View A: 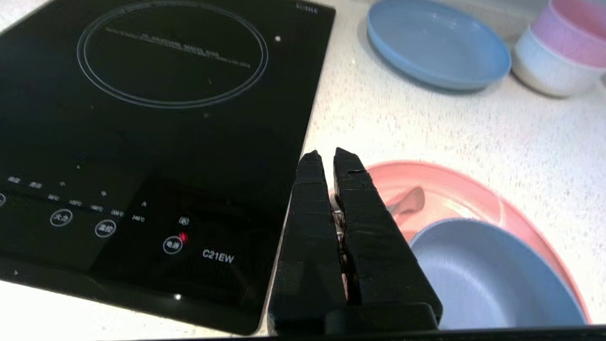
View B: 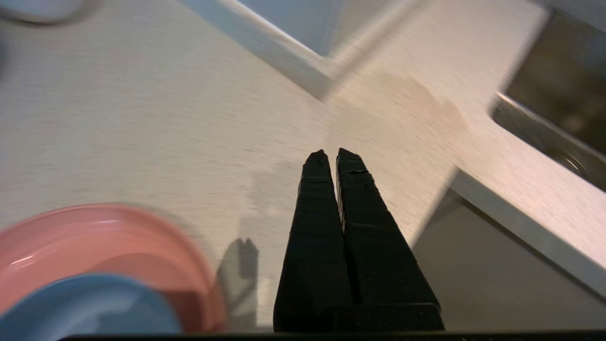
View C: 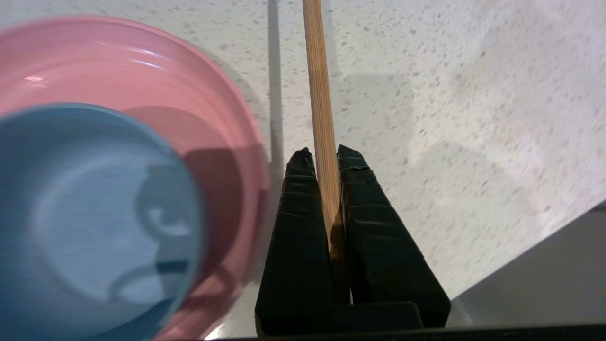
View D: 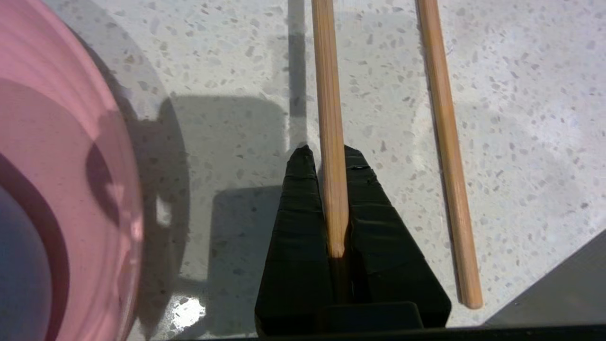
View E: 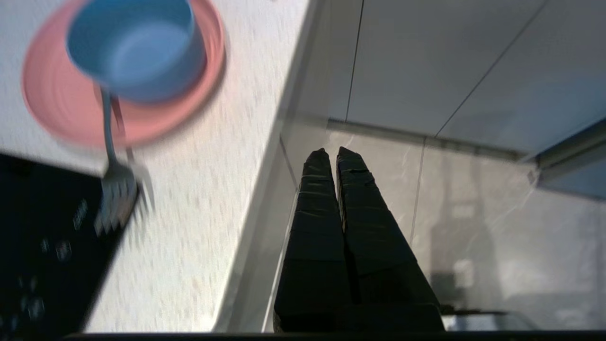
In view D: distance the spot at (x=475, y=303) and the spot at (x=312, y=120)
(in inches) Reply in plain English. Straight line: 4.1 inches.
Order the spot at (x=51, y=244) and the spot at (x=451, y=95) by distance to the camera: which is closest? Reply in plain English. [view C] The spot at (x=51, y=244) is closer to the camera.
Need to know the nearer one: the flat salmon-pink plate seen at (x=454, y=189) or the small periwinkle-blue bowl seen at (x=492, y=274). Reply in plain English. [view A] The small periwinkle-blue bowl.
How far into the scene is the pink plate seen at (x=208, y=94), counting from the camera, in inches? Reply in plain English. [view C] It's about 7.5 inches away.
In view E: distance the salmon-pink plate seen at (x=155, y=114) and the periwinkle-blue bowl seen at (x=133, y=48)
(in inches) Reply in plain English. About 3.2 inches, straight-line.
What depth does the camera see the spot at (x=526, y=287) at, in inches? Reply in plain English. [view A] Approximately 7.7 inches.
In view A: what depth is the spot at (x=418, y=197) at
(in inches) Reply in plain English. 10.2 inches or so.
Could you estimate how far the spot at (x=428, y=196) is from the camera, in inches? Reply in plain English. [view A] It's 10.3 inches away.
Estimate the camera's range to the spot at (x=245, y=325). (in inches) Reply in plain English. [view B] I'd say 9.4 inches.
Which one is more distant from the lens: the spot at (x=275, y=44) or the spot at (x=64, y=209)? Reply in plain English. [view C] The spot at (x=275, y=44) is deeper.
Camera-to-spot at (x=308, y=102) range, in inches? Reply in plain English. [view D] Close to 5.2 inches.
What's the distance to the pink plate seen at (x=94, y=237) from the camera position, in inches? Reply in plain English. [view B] It's about 9.9 inches away.
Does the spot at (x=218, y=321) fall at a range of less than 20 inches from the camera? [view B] Yep
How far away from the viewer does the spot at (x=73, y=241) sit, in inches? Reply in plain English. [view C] Approximately 7.0 inches.
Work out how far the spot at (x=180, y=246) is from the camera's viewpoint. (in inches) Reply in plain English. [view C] I'd say 6.9 inches.
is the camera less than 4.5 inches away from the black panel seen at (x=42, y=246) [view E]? Nope
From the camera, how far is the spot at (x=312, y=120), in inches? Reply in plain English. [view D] It's 5.2 inches away.
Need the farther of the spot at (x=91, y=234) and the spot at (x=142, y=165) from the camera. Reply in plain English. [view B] The spot at (x=142, y=165) is further away.
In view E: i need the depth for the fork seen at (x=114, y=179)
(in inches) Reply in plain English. It's about 10.7 inches away.
